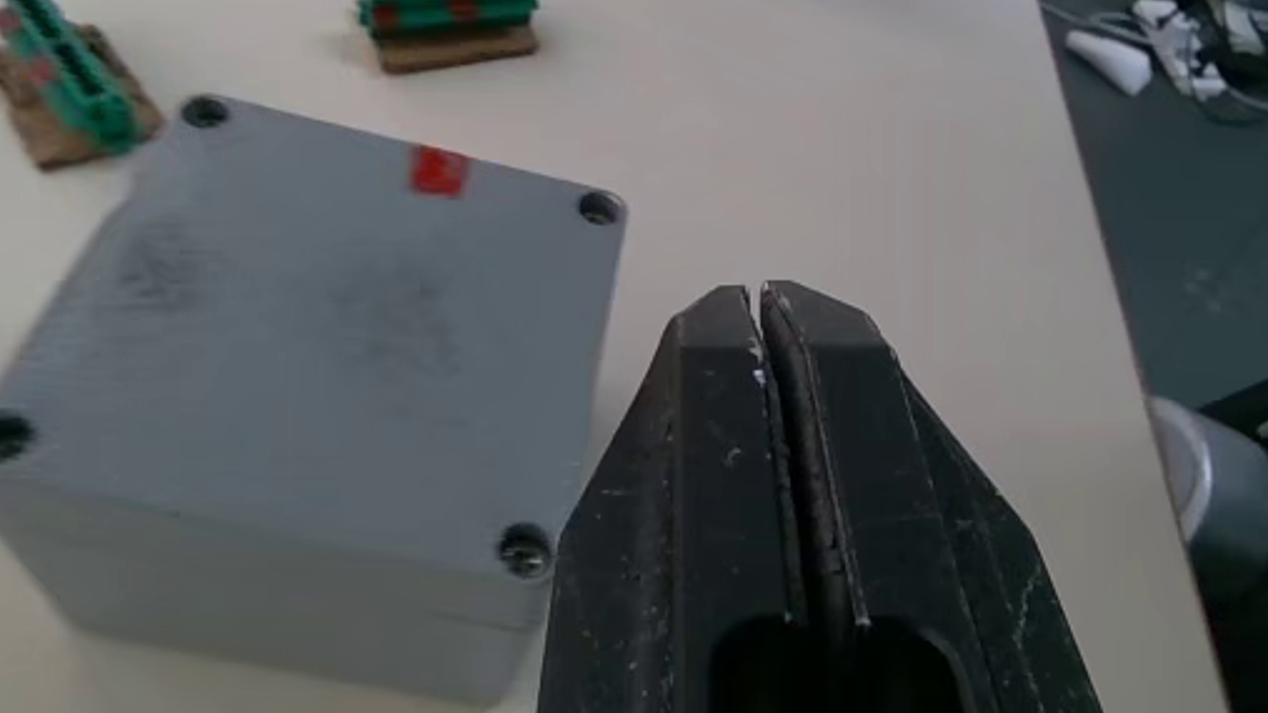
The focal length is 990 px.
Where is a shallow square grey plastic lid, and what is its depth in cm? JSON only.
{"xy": [296, 346], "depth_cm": 12.4}
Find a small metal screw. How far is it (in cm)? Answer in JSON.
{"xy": [206, 113], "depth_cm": 14.8}
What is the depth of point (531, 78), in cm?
24.3
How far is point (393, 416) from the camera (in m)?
0.121
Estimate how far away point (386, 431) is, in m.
0.120
